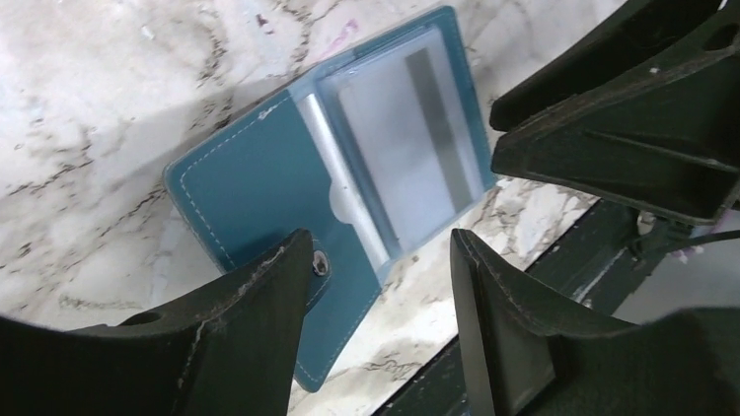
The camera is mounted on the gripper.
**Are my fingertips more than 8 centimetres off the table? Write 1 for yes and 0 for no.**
0

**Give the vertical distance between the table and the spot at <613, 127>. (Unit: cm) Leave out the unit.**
9.4

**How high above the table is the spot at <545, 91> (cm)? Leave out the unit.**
5.7

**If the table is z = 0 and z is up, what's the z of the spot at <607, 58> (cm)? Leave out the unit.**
7.5

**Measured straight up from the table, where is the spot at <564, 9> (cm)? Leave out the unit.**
0.0

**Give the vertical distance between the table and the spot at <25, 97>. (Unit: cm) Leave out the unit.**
0.0

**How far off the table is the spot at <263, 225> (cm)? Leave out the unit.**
3.1

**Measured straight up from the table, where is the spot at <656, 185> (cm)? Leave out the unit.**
10.2

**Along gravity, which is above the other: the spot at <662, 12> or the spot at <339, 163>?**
spot at <662, 12>

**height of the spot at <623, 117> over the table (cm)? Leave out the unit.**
9.7

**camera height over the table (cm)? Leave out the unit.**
17.2

